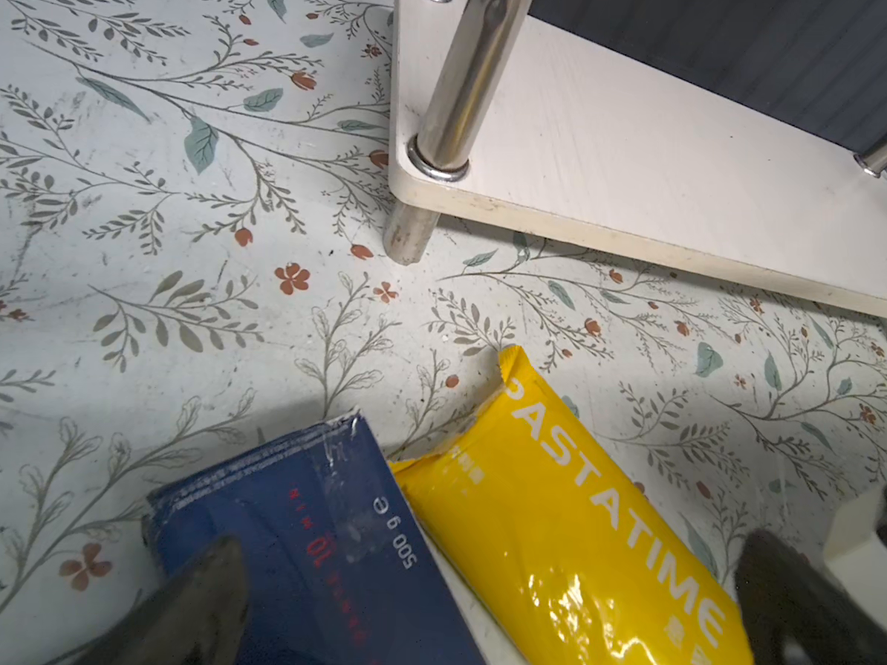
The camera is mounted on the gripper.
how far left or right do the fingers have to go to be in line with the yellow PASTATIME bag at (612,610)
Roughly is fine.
5 cm right
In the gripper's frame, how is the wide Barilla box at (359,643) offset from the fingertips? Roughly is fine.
4 cm left, then 6 cm down, then 2 cm forward
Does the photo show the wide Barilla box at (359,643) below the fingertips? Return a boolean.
true
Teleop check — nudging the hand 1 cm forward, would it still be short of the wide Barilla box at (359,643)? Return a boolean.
true
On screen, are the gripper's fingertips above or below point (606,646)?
above
